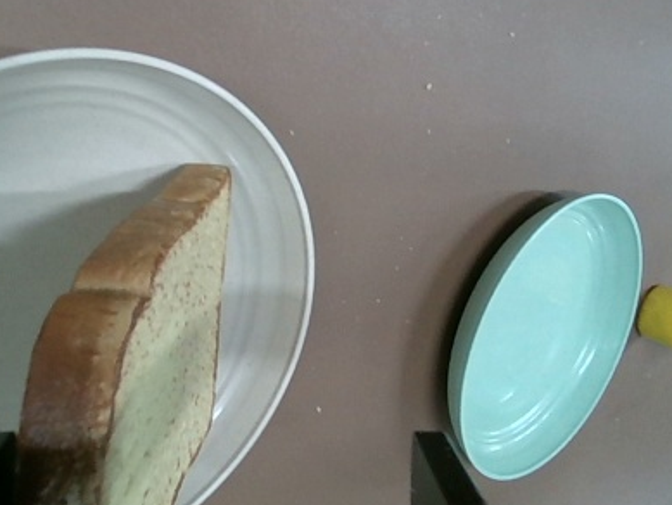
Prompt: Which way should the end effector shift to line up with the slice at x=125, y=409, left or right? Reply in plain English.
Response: It's left for the slice at x=125, y=409.

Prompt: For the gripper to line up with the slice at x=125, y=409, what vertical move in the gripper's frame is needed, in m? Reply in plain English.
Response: Roughly 0.018 metres up.

